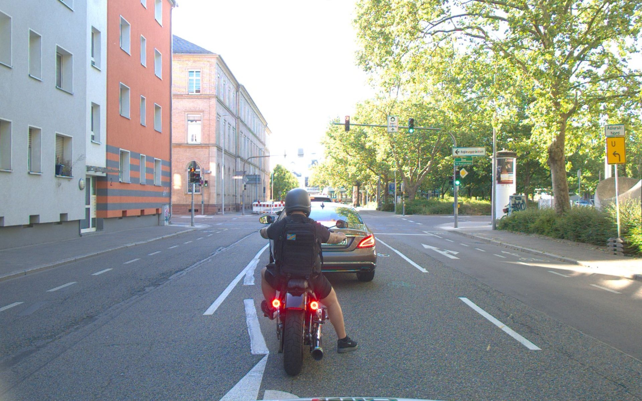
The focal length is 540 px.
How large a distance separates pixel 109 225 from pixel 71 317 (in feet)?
53.3

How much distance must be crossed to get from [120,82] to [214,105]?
2514 cm

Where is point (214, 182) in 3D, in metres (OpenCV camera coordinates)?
(-9.99, -1.24, 48.08)

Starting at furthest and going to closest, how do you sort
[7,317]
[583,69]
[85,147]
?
1. [85,147]
2. [583,69]
3. [7,317]

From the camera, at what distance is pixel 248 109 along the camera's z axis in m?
69.1

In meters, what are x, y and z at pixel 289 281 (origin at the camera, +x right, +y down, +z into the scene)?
(-0.33, 0.72, 4.84)

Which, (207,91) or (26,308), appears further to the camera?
(207,91)

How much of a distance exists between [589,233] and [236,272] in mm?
11761

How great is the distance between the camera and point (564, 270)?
12.5 metres

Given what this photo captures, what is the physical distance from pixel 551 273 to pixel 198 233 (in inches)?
687

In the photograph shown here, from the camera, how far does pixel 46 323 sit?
6859 millimetres

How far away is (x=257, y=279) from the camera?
33.7 feet

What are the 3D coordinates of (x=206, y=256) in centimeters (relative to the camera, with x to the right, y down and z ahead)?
(-331, 155, 1491)

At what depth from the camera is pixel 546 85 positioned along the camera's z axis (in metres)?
18.8

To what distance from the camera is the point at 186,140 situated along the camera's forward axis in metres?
48.2

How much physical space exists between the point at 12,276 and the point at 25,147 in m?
5.96

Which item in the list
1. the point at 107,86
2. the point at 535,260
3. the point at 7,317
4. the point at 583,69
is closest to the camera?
the point at 7,317

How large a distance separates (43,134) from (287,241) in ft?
47.5

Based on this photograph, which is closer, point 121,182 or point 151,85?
point 121,182

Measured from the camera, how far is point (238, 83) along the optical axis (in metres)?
58.9

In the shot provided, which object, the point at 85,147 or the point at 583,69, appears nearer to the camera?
the point at 583,69

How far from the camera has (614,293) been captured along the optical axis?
368 inches

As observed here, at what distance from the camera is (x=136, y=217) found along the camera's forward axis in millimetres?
25829
